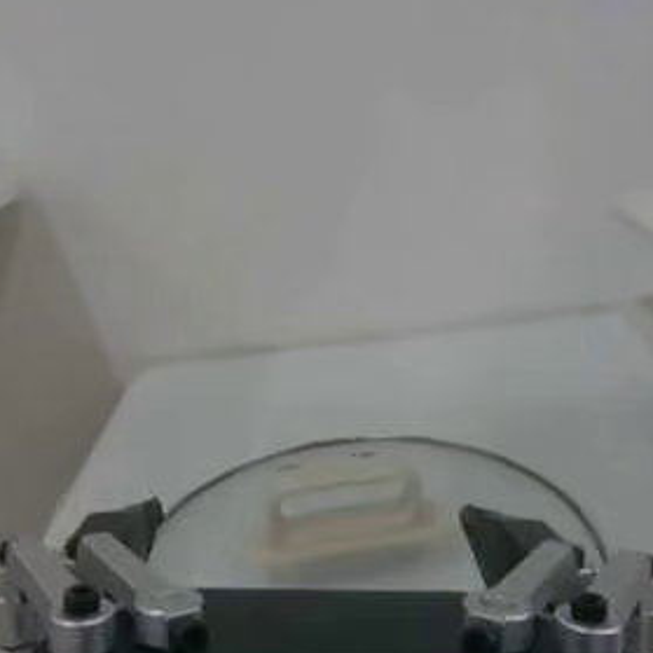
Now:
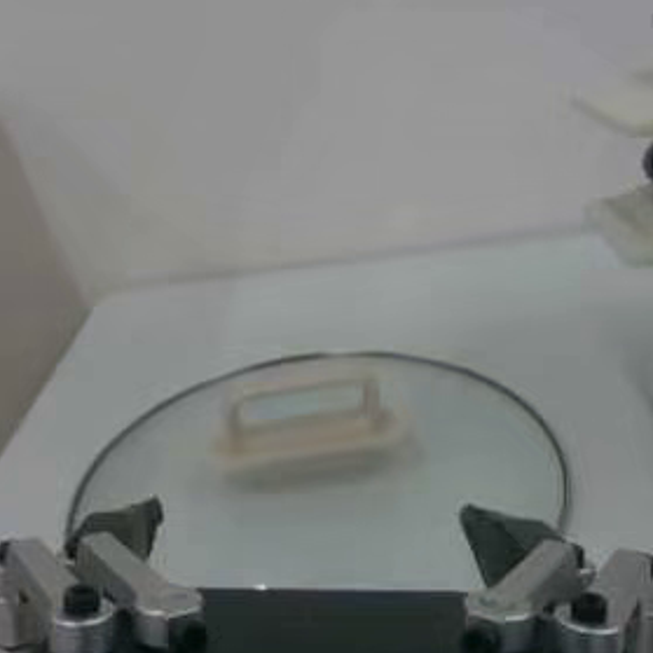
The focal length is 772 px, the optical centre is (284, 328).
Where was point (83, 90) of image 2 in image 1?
[120, 174]
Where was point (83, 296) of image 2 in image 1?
[116, 370]
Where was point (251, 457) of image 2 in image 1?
[293, 552]
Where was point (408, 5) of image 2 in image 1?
[436, 94]
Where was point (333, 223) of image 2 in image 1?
[363, 301]
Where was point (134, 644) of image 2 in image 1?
on the gripper
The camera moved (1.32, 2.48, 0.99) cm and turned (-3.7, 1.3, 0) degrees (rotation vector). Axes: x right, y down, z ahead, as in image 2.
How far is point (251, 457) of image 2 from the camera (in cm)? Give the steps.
In image 1: (293, 552)
Lens distortion: small
Corrected for the turn = (293, 552) rotated by (3.7, -1.3, 0) degrees = (275, 499)
Shift in y = 499 - 457 = 42 px
Pixels from centre = 499 - 328 = 171 px
Depth = (focal length * move down - pixels from centre * move ahead) / shift = (772 * 2.48 - 171 * 0.99) / 42 = (1914.56 - 169.29) / 42 = 1745.27 / 42 = 41.6 cm
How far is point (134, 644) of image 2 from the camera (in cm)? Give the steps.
In image 1: it moves with the camera, so can't triangulate
Estimated depth: about 14.8 cm
